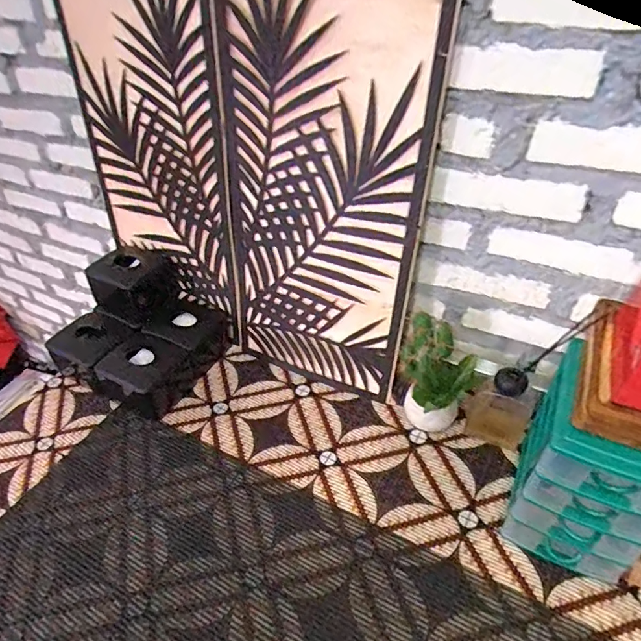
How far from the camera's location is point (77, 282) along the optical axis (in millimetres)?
1303

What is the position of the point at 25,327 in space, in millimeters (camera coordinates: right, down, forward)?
(-987, 23, 1485)

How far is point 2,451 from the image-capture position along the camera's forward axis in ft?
2.433

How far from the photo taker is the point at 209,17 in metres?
0.641

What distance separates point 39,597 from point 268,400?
0.446 metres

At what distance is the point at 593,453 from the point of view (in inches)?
19.98

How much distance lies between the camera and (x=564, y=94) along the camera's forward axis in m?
0.545

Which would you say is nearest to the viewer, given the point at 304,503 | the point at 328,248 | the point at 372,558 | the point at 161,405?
the point at 372,558

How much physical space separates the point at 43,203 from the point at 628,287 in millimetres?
1232

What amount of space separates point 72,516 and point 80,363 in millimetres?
339

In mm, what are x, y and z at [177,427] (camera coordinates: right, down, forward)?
(-249, 187, 782)

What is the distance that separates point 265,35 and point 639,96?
0.422m

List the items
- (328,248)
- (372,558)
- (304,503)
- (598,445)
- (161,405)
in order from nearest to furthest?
(598,445)
(372,558)
(304,503)
(328,248)
(161,405)

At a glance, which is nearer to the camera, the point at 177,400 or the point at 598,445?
the point at 598,445

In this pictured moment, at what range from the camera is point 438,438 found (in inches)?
30.25

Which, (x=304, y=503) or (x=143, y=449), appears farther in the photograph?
(x=143, y=449)

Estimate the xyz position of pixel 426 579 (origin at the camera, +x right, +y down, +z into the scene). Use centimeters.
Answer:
(13.2, 32.8, 58.6)

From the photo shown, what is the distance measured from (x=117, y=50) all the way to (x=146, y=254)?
1.118ft

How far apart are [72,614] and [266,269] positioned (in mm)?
574

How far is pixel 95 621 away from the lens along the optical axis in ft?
1.755

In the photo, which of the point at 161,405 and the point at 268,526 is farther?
the point at 161,405

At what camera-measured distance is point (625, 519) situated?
523 millimetres

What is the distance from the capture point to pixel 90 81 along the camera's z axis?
779 mm
